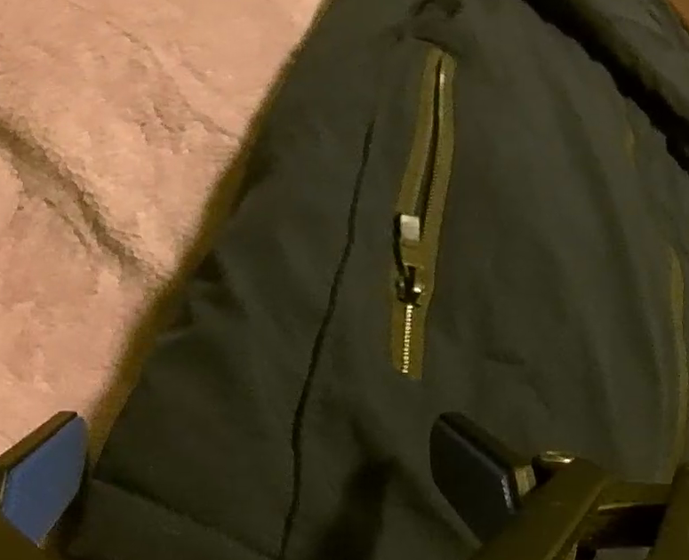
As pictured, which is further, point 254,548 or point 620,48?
point 620,48

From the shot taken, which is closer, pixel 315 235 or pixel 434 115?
pixel 315 235

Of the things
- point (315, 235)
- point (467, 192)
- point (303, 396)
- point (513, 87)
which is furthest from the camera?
point (513, 87)

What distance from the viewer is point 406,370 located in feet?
0.646

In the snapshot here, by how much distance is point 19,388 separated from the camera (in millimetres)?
153

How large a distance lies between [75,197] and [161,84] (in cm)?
5.4

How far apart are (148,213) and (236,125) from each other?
1.95 inches

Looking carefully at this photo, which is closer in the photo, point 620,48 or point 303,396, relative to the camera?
point 303,396

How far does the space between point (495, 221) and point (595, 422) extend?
0.292 feet

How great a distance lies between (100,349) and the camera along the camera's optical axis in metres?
0.171

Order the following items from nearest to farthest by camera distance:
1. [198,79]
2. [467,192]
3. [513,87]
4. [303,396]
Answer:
[303,396], [198,79], [467,192], [513,87]

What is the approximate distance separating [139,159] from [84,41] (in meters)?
0.046

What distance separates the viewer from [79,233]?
0.177 m

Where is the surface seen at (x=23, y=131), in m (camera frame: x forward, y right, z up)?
(0.173, -0.092, 0.043)

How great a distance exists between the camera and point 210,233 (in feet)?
0.668

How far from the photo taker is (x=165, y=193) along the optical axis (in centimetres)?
19.7

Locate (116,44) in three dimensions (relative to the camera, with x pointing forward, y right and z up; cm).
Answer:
(20.3, -7.5, 7.9)

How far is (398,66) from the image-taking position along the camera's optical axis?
0.261 metres

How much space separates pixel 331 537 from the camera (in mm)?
159

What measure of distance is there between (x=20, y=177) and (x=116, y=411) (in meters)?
0.071

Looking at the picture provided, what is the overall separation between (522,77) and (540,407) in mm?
176

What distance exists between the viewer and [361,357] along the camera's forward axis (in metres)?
0.186

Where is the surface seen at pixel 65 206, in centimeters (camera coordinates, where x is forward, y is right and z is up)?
(17.7, -7.9, 2.1)
